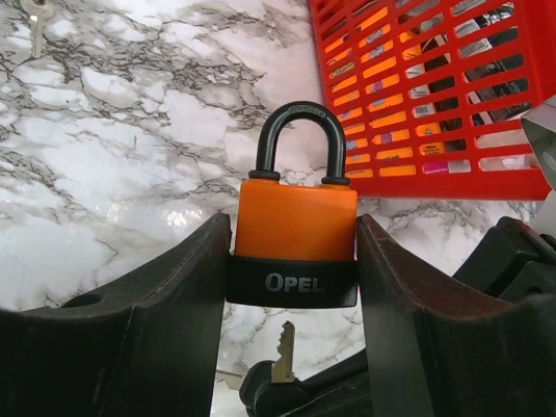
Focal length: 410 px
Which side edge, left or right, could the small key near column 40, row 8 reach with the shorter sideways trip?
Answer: left
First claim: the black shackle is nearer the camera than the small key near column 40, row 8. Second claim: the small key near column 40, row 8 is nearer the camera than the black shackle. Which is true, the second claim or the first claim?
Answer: the first claim
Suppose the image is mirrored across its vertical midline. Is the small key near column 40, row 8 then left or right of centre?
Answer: right
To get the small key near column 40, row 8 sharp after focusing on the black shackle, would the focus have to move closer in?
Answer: no
